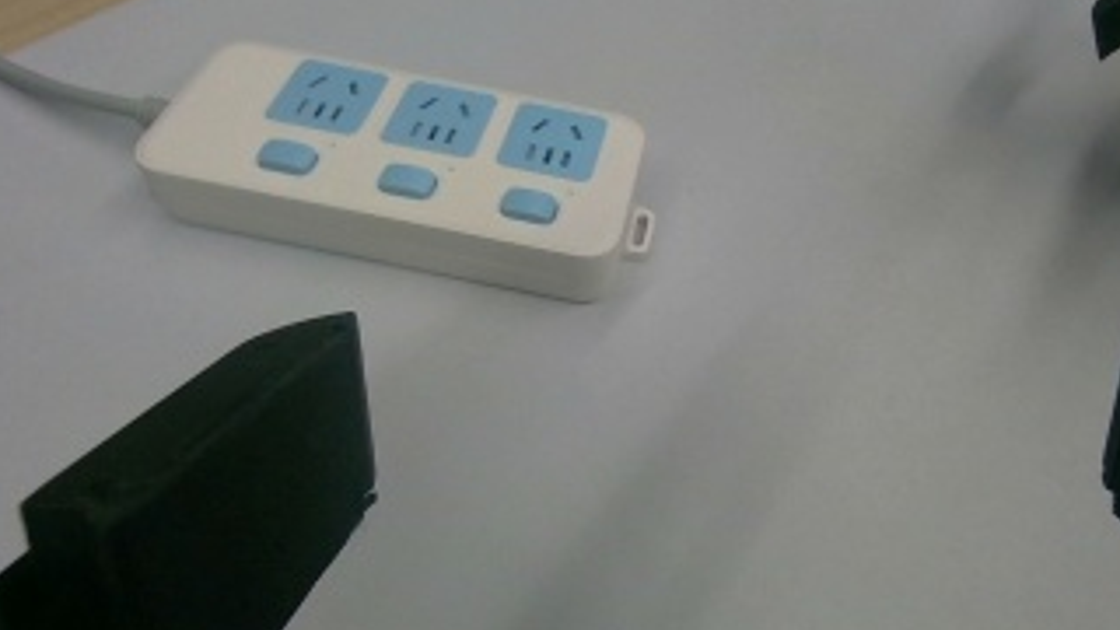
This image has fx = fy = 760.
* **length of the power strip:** 17.7cm
